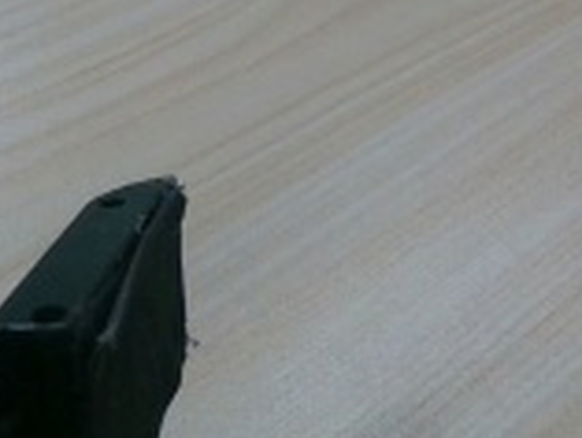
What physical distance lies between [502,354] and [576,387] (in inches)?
0.57

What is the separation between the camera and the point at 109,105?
0.636 feet

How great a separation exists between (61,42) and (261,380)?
0.110 m

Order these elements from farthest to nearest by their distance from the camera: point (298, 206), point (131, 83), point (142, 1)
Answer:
point (142, 1), point (131, 83), point (298, 206)

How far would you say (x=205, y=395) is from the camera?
14.7 cm

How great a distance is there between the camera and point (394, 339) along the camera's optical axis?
154mm

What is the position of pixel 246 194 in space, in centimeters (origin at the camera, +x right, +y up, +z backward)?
(-0.9, 0.5, -17.7)

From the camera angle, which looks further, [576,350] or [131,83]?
[131,83]

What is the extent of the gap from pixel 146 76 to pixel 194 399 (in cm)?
8.9

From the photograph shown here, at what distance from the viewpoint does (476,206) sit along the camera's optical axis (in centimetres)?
17.6

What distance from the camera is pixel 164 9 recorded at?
0.717 ft

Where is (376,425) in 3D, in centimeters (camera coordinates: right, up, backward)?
(1.5, -3.6, -14.3)

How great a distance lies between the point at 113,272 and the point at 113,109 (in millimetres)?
120

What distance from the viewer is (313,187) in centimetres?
17.9

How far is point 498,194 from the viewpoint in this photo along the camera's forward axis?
178 millimetres

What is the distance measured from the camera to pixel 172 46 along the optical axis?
209 millimetres

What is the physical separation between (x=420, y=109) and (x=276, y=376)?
0.080m

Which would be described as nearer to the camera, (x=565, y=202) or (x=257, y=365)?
(x=257, y=365)

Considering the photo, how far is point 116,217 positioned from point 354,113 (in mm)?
112

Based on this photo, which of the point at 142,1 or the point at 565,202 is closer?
the point at 565,202

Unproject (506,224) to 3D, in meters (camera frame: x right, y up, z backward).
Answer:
(0.047, -0.001, -0.172)

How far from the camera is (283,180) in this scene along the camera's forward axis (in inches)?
7.09

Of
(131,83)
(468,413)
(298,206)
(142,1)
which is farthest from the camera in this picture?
(142,1)
